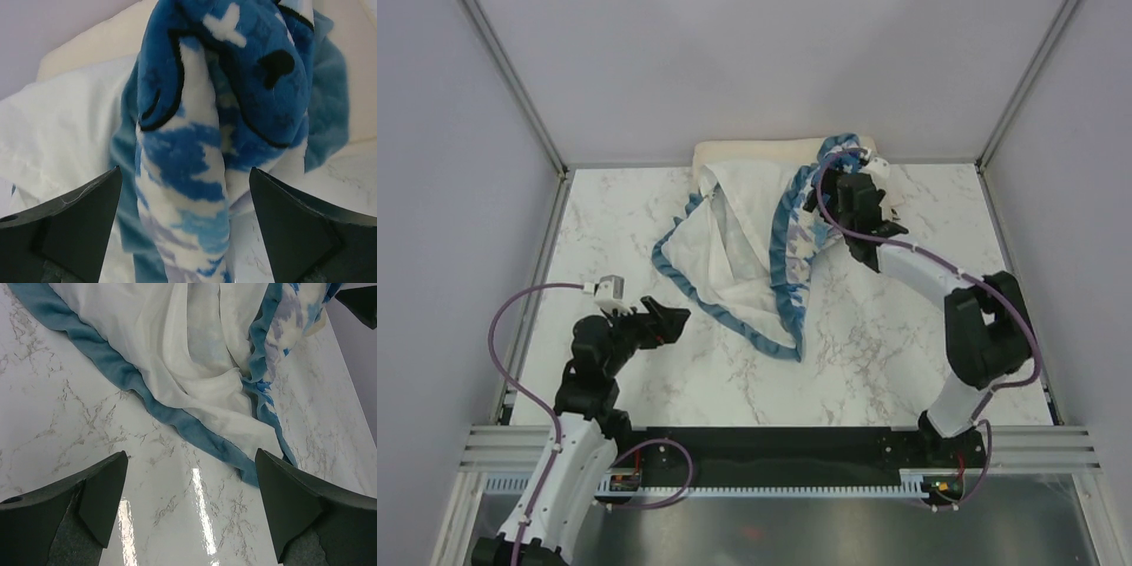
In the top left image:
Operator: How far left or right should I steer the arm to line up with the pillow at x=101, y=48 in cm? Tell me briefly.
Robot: Roughly 12.7 centimetres to the left for the pillow at x=101, y=48.
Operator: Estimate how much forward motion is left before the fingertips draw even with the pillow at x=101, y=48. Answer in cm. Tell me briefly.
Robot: 25.1 centimetres.
